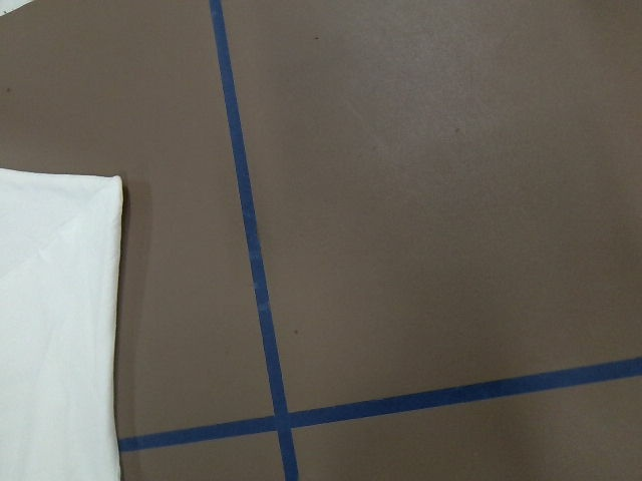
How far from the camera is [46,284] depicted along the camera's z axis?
383 mm

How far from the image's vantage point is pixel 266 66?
355mm

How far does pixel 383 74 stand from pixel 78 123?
26.3 centimetres

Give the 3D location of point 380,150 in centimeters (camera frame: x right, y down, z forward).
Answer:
(4.1, -6.1, 32.2)

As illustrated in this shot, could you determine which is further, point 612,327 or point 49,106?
point 49,106

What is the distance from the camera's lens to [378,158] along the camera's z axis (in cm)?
32.1

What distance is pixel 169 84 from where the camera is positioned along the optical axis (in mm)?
377

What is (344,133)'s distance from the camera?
33.0 centimetres

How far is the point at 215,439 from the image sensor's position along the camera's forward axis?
328 mm

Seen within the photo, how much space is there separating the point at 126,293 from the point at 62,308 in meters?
0.059

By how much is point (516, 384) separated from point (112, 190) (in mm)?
324

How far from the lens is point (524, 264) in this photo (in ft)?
0.944

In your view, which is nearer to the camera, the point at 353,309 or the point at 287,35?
the point at 353,309

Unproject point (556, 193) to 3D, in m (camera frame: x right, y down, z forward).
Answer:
(0.145, -0.028, 0.288)

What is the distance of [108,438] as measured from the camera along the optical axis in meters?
0.343

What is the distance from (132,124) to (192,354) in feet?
0.635

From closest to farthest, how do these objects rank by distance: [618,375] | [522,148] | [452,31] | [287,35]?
[618,375], [522,148], [452,31], [287,35]

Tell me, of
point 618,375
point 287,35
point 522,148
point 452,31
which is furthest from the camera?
point 287,35

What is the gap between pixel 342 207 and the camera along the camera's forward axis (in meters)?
0.324

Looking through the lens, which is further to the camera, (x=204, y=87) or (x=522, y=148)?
(x=204, y=87)

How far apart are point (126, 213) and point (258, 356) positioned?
15.9 cm

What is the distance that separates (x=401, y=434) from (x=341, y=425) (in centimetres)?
3.9

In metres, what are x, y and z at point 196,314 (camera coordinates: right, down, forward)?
(-0.094, 0.056, 0.345)
